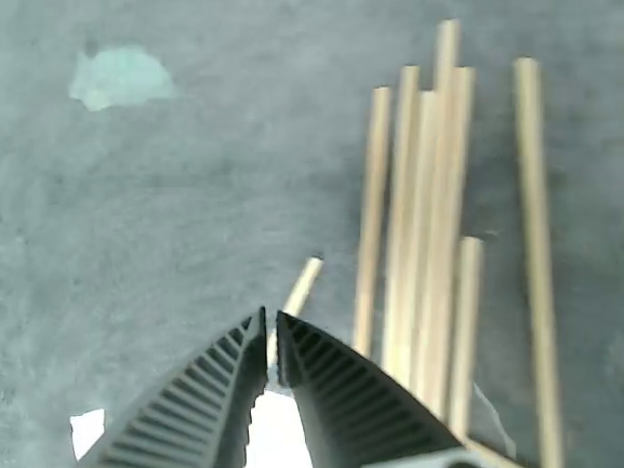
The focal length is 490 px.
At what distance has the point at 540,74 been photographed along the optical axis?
7.16 inches

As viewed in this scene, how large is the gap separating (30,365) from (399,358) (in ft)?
0.502

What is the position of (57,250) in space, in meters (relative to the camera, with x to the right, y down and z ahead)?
(-0.105, 0.007, 0.202)

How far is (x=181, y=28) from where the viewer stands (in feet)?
0.642

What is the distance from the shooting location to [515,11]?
183 mm

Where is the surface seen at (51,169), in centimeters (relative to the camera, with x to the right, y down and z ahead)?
(-10.8, -2.7, 20.2)

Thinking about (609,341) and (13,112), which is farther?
(13,112)

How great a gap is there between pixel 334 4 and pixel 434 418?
159mm

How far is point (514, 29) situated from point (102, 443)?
0.186 meters

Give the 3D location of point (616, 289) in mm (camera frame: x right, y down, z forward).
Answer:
(112, 20, 180)

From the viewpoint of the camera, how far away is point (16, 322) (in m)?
0.204

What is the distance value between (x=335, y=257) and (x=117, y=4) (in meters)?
0.135

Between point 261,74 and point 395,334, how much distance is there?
11.2 centimetres

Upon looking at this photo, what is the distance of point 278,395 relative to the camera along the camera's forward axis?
0.628ft

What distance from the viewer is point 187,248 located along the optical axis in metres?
0.196

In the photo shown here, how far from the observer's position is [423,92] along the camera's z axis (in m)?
0.185

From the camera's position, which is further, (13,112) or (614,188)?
(13,112)

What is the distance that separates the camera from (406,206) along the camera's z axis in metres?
0.185

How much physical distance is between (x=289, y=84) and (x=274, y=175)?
0.117 ft

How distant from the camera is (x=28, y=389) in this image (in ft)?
0.671
